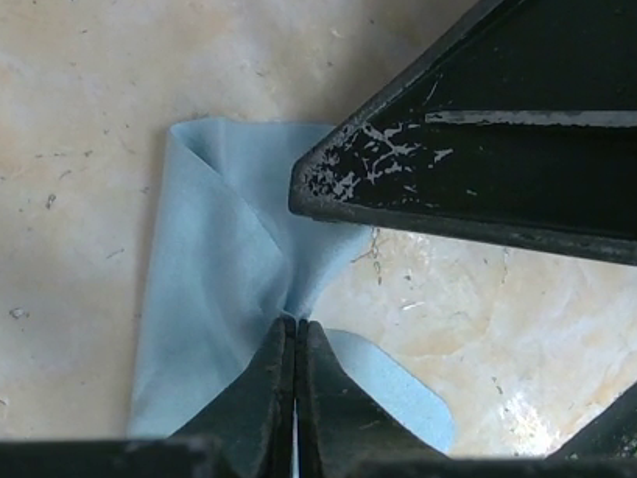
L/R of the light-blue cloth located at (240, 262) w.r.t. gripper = left
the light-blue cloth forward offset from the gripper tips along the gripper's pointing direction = 19 millimeters
